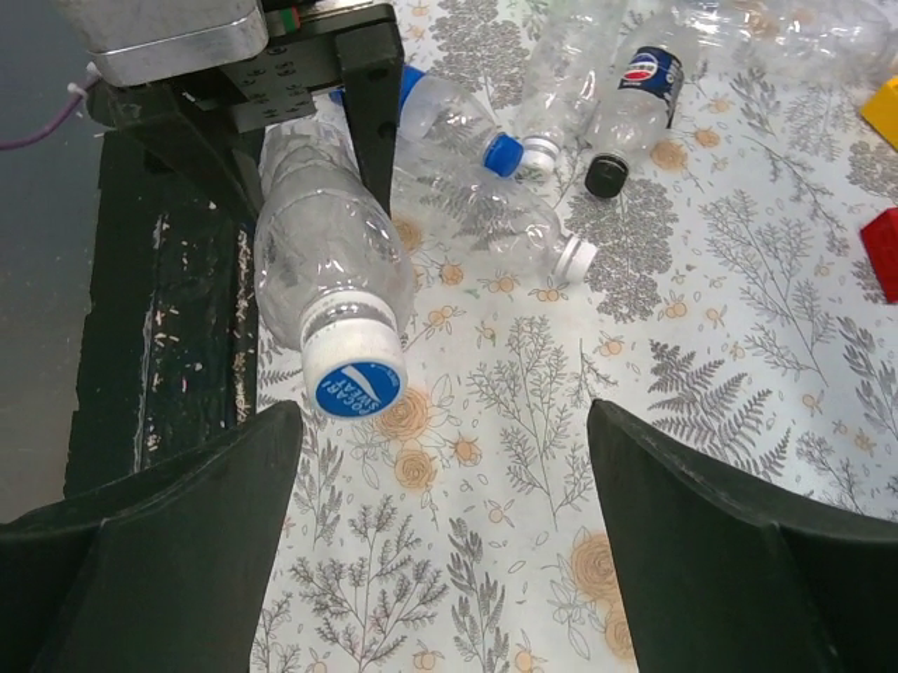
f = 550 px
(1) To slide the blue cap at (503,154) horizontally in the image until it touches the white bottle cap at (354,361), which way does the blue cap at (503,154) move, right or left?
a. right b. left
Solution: b.
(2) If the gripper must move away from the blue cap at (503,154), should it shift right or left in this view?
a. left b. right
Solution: a.
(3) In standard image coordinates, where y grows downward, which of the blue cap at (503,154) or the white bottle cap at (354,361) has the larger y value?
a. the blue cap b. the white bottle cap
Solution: b.
